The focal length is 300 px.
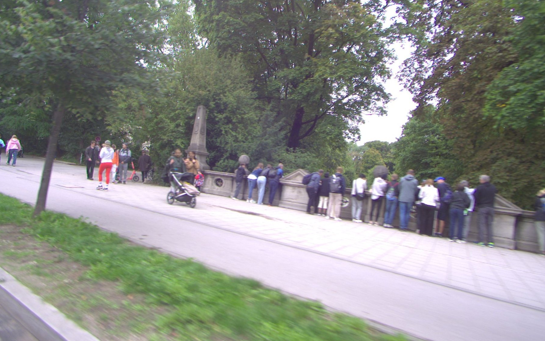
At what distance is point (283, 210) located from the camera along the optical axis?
36.4ft

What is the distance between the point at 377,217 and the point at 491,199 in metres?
3.08

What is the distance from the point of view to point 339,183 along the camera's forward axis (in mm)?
9814

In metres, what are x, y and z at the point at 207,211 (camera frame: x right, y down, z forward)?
(-1.90, 1.15, 8.67)

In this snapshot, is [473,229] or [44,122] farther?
[44,122]

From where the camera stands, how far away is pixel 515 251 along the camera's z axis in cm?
778

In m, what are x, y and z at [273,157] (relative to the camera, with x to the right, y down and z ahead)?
(0.04, -0.63, 15.22)

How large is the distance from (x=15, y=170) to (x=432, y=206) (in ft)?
63.0

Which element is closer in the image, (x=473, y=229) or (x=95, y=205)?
(x=95, y=205)

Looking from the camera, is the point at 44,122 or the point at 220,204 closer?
the point at 220,204

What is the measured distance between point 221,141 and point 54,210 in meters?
9.22

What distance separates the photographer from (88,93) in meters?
5.16

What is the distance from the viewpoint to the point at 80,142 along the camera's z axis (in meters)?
25.6

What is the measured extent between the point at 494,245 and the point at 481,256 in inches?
75.7

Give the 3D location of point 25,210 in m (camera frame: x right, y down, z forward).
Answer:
(-5.04, 0.78, 6.02)

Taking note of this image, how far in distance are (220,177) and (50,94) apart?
868 cm

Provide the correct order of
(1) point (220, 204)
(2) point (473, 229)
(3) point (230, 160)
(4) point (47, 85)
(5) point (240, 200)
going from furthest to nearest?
(3) point (230, 160) → (5) point (240, 200) → (1) point (220, 204) → (2) point (473, 229) → (4) point (47, 85)

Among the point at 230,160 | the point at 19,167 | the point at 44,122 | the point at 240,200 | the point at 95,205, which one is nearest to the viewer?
the point at 95,205

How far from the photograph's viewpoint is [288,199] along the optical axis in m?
11.8

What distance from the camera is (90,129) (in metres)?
25.8

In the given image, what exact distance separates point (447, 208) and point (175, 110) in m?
13.1

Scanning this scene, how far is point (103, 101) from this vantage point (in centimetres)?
573

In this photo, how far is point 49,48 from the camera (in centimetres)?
399
